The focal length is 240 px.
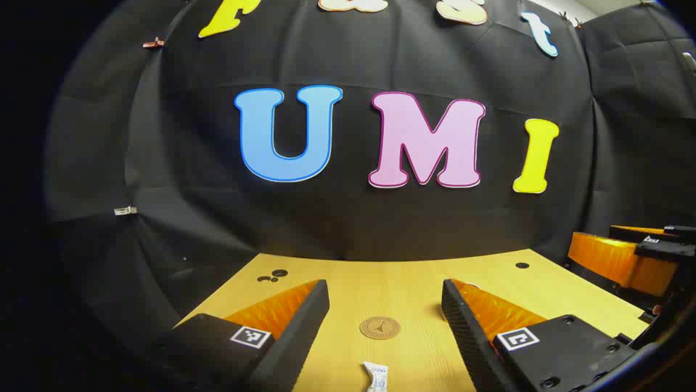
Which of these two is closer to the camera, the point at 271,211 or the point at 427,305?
the point at 427,305

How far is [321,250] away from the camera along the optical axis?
770 millimetres

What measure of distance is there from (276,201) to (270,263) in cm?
24.3

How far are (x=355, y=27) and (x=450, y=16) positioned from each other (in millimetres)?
318

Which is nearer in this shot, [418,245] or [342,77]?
[342,77]

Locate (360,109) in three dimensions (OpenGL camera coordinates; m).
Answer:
(0.029, 0.282, -0.625)

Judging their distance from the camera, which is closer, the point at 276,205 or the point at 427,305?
the point at 427,305

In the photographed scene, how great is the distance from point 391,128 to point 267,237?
57.5 cm

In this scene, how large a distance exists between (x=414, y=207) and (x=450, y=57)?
0.558m

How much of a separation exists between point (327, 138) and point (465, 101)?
1.436 ft

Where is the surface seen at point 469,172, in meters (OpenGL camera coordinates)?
(0.376, 0.081, -0.650)

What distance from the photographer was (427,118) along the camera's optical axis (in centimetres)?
61.5

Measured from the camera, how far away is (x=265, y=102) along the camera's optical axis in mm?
627

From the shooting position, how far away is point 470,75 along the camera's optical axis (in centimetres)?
55.4

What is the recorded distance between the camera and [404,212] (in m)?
0.706

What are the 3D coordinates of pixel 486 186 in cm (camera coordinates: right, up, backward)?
(44.4, 3.1, -65.2)

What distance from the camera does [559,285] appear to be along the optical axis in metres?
0.424

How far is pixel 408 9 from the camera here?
1.643 ft

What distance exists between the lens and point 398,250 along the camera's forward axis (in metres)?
0.746

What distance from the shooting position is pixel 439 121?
0.613 meters

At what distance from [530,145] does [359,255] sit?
0.732 meters
